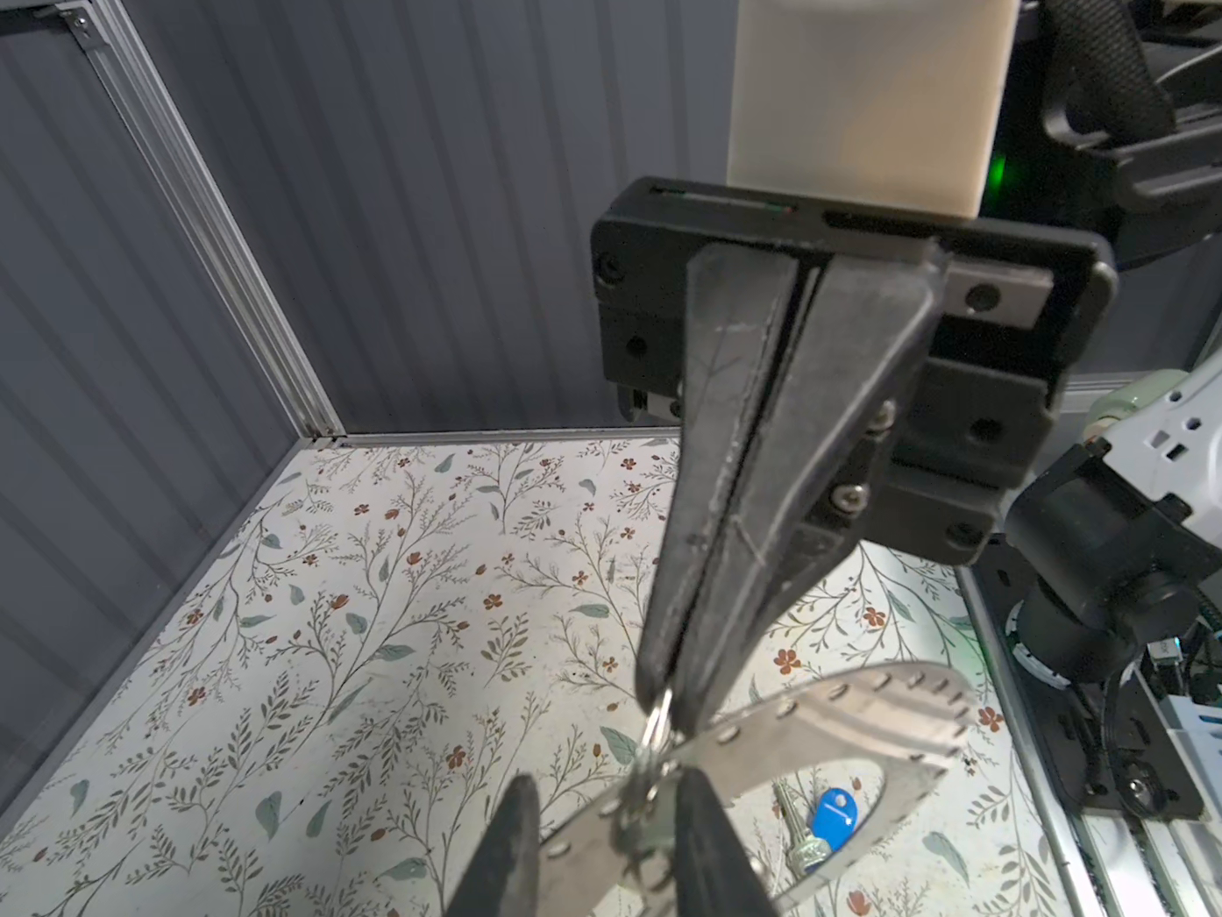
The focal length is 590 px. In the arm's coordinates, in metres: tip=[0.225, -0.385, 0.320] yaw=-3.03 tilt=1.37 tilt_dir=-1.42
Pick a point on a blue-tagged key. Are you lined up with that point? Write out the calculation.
Blue-tagged key: pixel (840, 811)
Spot straight below the gripper: (600, 813)
Error right in the image: about 0.091 m
Error up in the image: about 0.113 m
Image right, in the arm's axes = (cos(yaw), sin(yaw)) = (cos(-3.03), sin(-3.03)) = (-0.994, -0.111)
Image up, in the arm's axes = (-sin(yaw), cos(yaw)) = (0.111, -0.994)
Move = error right * image right + error up * image up = 0.091 * (-0.994, -0.111) + 0.113 * (0.111, -0.994) = (-0.078, -0.122) m
Target = tip + move = (0.225, -0.385) + (-0.078, -0.122) = (0.147, -0.507) m
Distance to move = sqrt((-0.078)^2 + (-0.122)^2) = 0.145 m
Lined up (within 0.02 m)? 0.145 >= 0.02, so no
